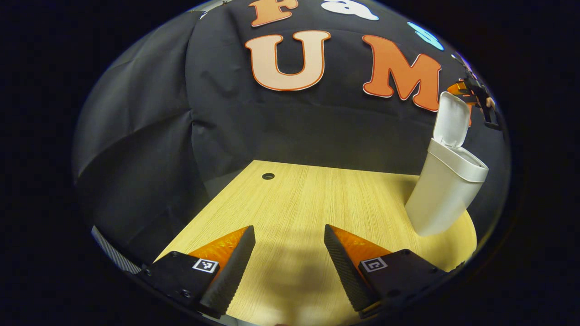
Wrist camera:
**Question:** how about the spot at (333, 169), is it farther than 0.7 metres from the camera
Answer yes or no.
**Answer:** No

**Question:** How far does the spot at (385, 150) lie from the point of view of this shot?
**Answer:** Around 0.438 metres

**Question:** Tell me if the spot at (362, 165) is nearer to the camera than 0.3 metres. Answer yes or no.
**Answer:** No

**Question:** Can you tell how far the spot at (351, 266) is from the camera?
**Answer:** Around 0.059 metres

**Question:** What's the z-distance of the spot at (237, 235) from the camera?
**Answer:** Around 0.102 metres

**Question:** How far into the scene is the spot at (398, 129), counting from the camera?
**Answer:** Around 0.370 metres

